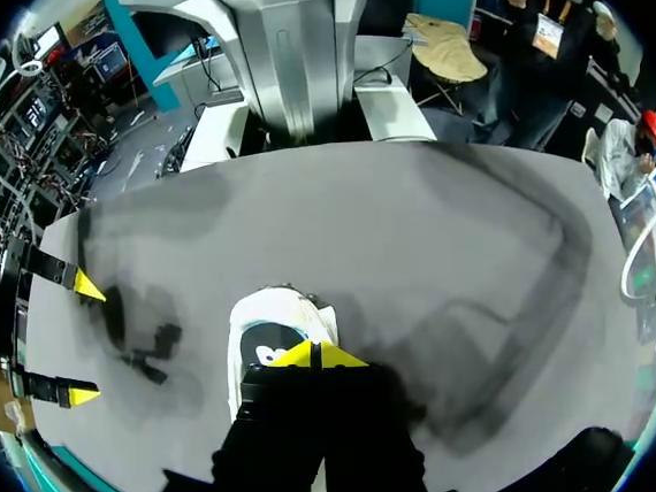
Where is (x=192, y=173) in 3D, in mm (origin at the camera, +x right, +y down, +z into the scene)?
(-233, -128, 362)

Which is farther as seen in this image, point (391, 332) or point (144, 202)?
point (144, 202)

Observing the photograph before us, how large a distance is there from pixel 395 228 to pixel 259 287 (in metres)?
0.180

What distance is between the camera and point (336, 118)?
693 mm

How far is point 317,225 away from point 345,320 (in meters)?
0.121

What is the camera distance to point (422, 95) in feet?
5.053

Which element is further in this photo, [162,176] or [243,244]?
[162,176]

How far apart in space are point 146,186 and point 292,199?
307 mm

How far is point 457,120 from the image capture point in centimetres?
143.9

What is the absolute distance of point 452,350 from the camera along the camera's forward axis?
0.230m

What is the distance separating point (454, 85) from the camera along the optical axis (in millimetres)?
1367

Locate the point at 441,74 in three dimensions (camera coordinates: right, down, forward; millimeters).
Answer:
(751, -1150, 1189)

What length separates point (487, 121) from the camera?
0.827 meters

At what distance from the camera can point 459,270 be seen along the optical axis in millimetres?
267

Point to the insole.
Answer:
(268,344)

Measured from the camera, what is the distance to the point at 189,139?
1.235 meters

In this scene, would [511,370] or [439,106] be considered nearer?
[511,370]

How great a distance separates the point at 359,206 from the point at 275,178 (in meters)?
0.129
